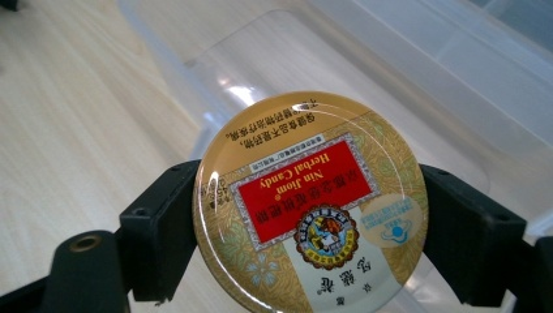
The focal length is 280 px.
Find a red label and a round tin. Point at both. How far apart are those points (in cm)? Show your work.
Red label: pixel (321, 179), depth ≈ 8.0 cm
Round tin: pixel (312, 202), depth ≈ 7.9 cm
Gap across the image ≈ 0.7 cm
Depth gap = 8.0 − 7.9 = 0.1 cm
Straight-line distance = √(gap across the image² + depth gap²) = √(0.7² + 0.1²) = 0.7 cm
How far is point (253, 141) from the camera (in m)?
0.082
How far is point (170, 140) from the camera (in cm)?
26.9
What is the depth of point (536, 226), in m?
0.256
